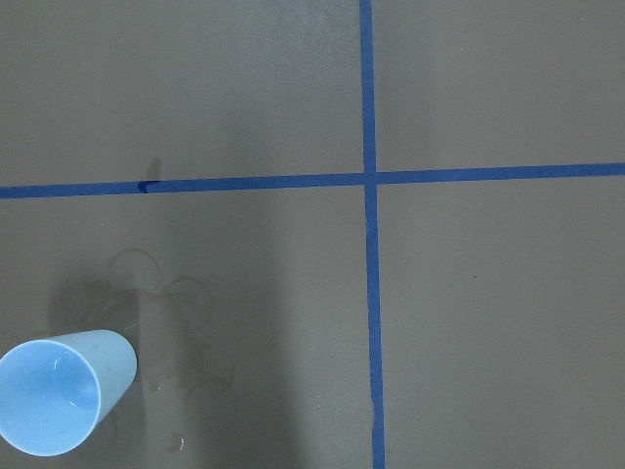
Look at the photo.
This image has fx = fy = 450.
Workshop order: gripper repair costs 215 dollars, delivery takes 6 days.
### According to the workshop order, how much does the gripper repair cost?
The gripper repair costs 215 dollars.

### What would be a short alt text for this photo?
Cup on a grey surface with crossing lines

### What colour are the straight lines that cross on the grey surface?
Dark blue

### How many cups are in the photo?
There is one cup.

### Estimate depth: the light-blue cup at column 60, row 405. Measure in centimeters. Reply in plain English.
About 34.8 centimeters.

